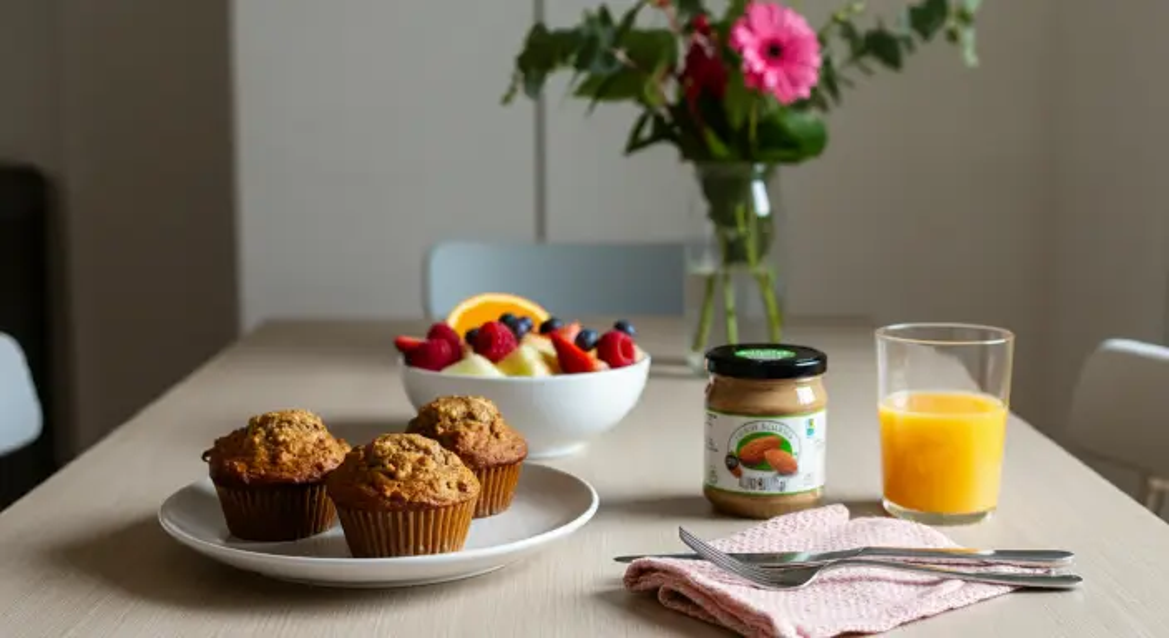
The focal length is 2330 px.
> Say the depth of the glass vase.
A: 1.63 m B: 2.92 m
A
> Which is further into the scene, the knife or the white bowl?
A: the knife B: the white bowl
B
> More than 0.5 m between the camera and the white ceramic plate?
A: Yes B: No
A
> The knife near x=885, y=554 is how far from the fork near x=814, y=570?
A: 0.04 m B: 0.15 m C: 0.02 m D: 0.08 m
A
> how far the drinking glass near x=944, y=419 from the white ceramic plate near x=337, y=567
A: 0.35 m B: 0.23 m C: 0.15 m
A
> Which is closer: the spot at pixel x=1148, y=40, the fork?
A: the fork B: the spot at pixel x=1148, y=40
A
